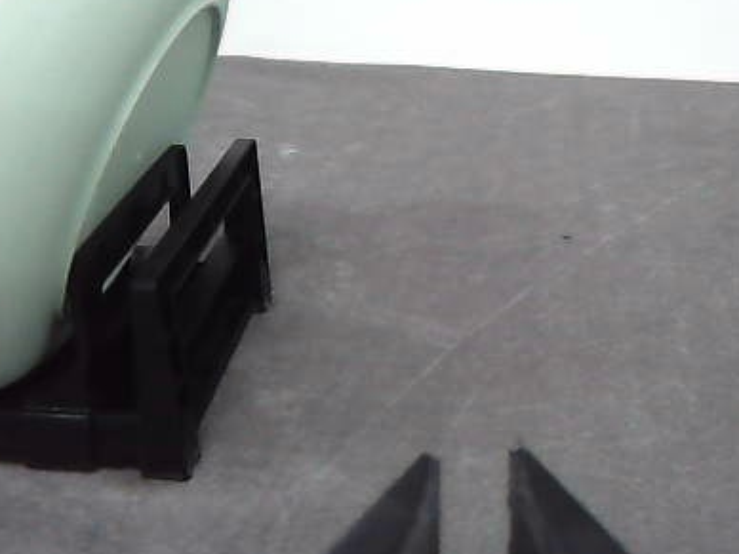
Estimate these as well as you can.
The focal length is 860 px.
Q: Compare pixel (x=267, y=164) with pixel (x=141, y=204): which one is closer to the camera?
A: pixel (x=141, y=204)
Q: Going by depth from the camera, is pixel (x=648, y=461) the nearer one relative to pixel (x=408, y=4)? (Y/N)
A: Y
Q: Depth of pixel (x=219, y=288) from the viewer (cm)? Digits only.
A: 34.3
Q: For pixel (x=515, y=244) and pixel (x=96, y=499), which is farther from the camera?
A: pixel (x=515, y=244)
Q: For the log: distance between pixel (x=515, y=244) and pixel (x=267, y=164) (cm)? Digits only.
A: 17.3
